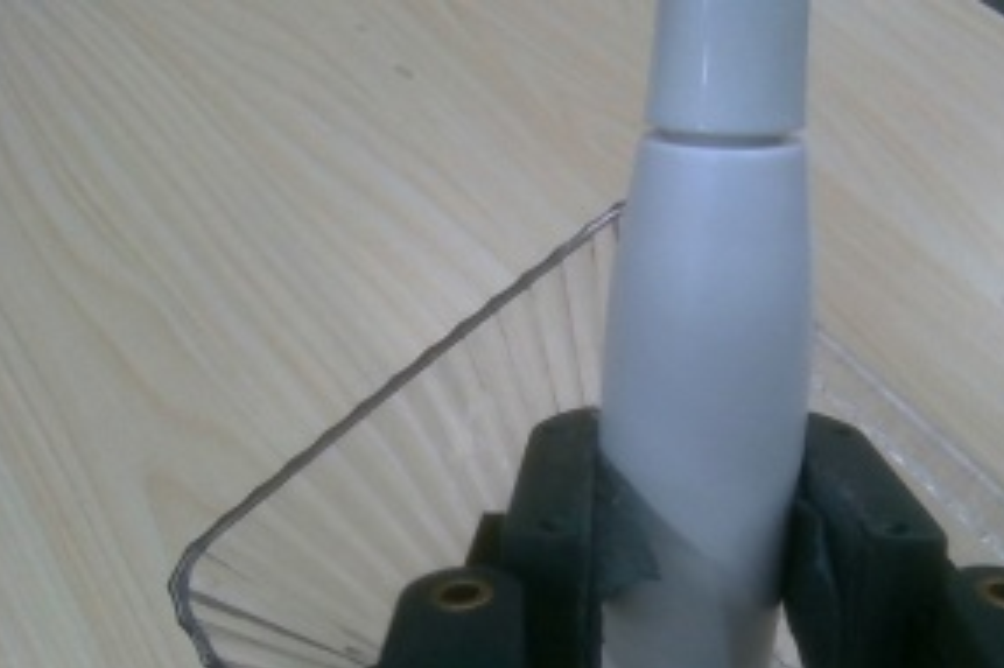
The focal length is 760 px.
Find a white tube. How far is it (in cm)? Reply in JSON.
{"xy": [708, 299], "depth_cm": 7.9}
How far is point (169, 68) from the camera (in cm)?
28.5
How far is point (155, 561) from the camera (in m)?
0.205
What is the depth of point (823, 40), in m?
0.297
